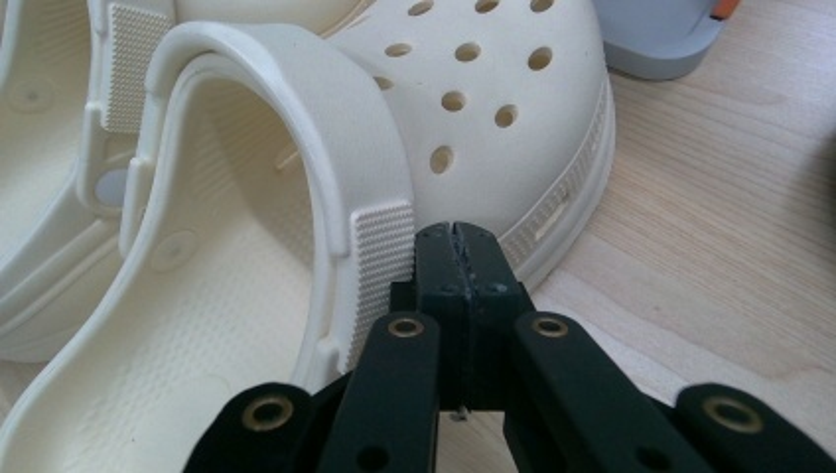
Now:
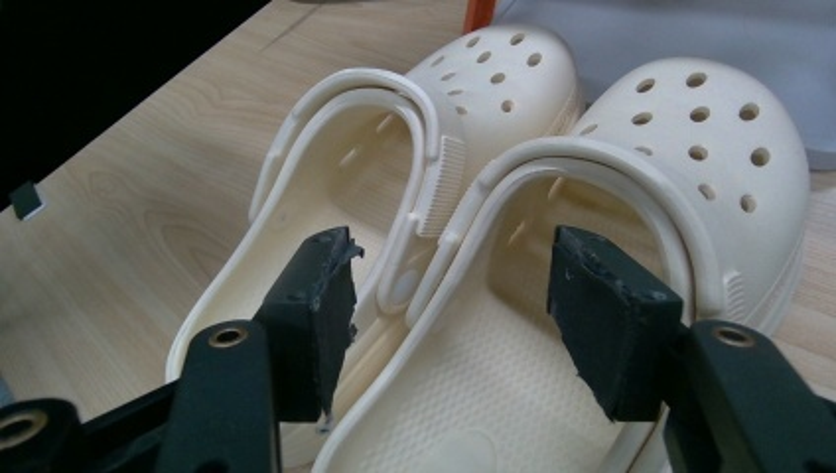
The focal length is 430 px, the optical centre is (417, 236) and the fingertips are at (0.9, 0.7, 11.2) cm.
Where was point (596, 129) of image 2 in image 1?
[367, 20]
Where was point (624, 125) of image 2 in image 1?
[398, 15]
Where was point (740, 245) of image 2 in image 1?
[474, 168]
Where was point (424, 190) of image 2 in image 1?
[104, 73]
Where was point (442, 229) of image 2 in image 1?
[138, 129]
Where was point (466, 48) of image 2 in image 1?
out of view
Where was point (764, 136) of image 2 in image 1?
[550, 32]
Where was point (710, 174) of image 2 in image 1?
[471, 79]
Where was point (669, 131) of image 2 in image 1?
[444, 23]
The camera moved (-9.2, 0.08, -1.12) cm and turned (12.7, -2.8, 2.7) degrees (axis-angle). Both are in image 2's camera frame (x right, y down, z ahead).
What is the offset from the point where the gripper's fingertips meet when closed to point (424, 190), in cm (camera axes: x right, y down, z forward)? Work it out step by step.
Same point in image 1: (104, 73)
Lens distortion: small
With the camera's turn undone = (104, 73) rotated by (-12.7, 2.8, -2.7) degrees = (145, 191)
Disparity in x = 145 - 424 = -279 px
Pixels from centre = 145 - 417 = -272 px
Depth = (focal length × move right - pixels from centre × move ahead) / disparity = (430 × (-9.2) - (-272) × (-1.12)) / (-279) = (-3956 - 304.64) / (-279) = -4260.64 / (-279) = 15.3 cm
Right of the camera = (x - centre x) × depth / focal length = (424 - 417) × 15.3 / 430 = 0.2 cm
Down from the camera = (y - centre y) × depth / focal length = (190 - 236) × 15.3 / 430 = -1.6 cm
From the fingertips = (right, down, depth) - fingertips = (0.2, -1.6, 15.3) - (0.9, 0.7, 11.2) = (-0.7, -2.3, 4.1) cm
If I closed now, would that point be between the fingertips? no
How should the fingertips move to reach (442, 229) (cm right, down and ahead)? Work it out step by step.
Same point in image 1: (138, 129)
Lens distortion: small
With the camera's turn undone = (138, 129) rotated by (-12.7, 2.8, -2.7) degrees = (171, 240)
Disparity in x = 171 - 442 = -271 px
Pixels from centre = 171 - 417 = -246 px
Depth = (focal length × move right - pixels from centre × move ahead) / disparity = (430 × (-9.2) - (-246) × (-1.12)) / (-271) = (-3956 - 275.52) / (-271) = -4231.52 / (-271) = 15.6 cm
Right of the camera = (x - centre x) × depth / focal length = (442 - 417) × 15.6 / 430 = 0.9 cm
Down from the camera = (y - centre y) × depth / focal length = (229 - 236) × 15.6 / 430 = -0.3 cm
From the fingertips = (right, down, depth) - fingertips = (0.9, -0.3, 15.6) - (0.9, 0.7, 11.2) = (0.0, -1.0, 4.4) cm
If I closed now, would that point be between the fingertips? no
